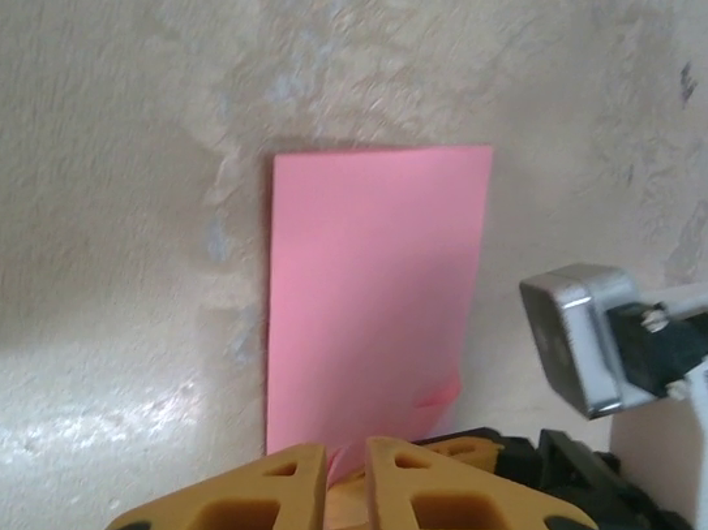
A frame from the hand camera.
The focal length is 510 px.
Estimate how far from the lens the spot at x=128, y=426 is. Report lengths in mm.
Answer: Approx. 118 mm
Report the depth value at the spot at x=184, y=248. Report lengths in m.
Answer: Approx. 0.12 m
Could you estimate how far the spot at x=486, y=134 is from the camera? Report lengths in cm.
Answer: Approx. 18 cm
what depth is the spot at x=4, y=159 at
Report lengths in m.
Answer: Approx. 0.09 m
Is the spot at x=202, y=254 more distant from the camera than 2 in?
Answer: Yes
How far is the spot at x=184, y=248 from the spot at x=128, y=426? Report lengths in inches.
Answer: Approx. 2 in
